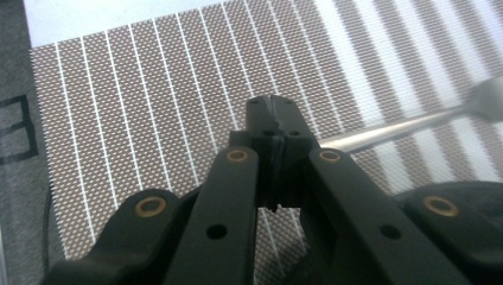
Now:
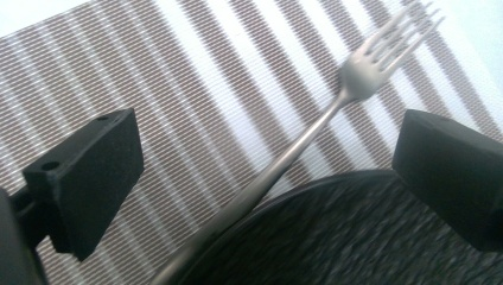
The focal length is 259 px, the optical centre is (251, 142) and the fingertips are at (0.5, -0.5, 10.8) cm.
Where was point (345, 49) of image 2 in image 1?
[484, 72]
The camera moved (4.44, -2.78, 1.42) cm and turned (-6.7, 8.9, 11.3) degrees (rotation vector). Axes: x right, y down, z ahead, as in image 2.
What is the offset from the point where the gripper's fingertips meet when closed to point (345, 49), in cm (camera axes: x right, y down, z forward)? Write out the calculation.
In image 1: (484, 72)
Lens distortion: small
With the camera's turn undone = (484, 72) rotated by (6.7, -8.9, -11.3) degrees = (409, 10)
Shift in x = 409 − 345 = 64 px
Pixels from centre = 409 − 251 = 158 px
Depth = (focal length × move right − pixels from centre × move ahead) / shift = (259 × 4.44 − 158 × 1.42) / 64 = (1149.96 − 224.36) / 64 = 925.6 / 64 = 14.5 cm
Right of the camera = (x − centre x) × depth / focal length = (345 − 251) × 14.5 / 259 = 5.3 cm
Down from the camera = (y − centre y) × depth / focal length = (49 − 142) × 14.5 / 259 = -5.2 cm
Offset = (right, down, depth) − fingertips = (5.3, -5.2, 14.5) − (0.5, -0.5, 10.8) = (4.8, -4.7, 3.7) cm
If I closed now, would that point be between the fingertips? no
